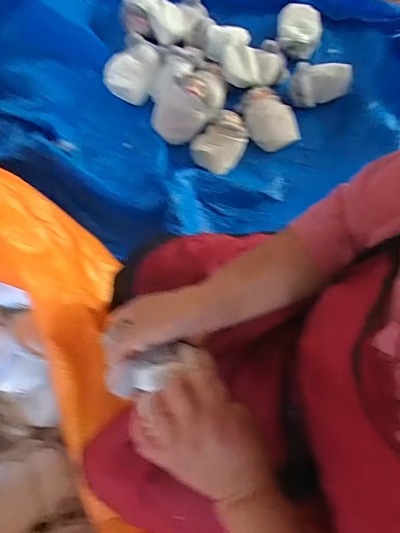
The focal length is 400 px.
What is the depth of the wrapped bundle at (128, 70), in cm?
113.4
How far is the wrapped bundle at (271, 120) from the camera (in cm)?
109.5
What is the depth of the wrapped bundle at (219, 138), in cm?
105.4
